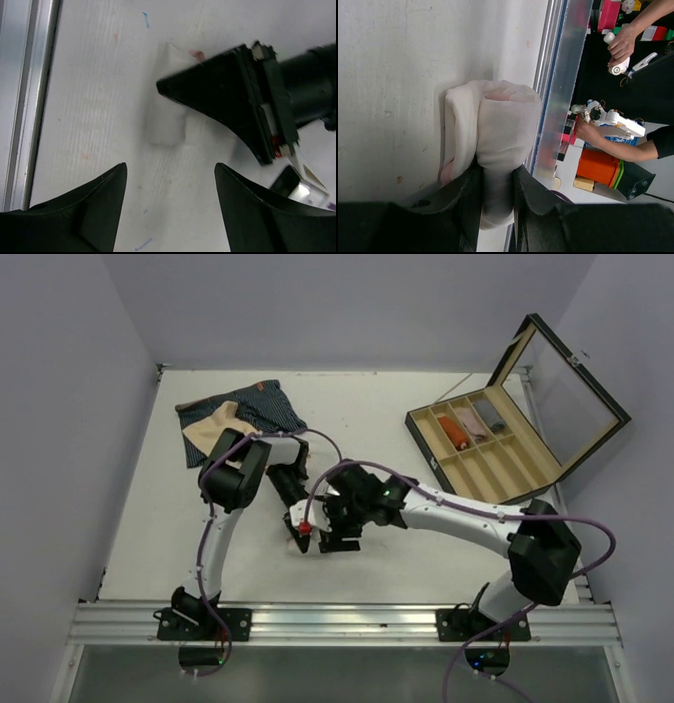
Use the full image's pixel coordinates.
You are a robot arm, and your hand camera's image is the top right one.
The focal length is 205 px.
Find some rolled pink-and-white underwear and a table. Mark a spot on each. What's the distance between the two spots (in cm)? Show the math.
Rolled pink-and-white underwear: pixel (495, 120), depth: about 11.0 cm
Table: pixel (390, 63), depth: about 6.5 cm
Gap in the image plane: about 3.5 cm
Depth gap = 11.0 - 6.5 = 4.5 cm
Straight-line distance = sqrt(gap in the image plane^2 + depth gap^2) = sqrt(3.5^2 + 4.5^2) = 5.7 cm
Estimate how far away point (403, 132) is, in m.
0.08
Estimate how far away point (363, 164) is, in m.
0.07
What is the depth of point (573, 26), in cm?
38.4
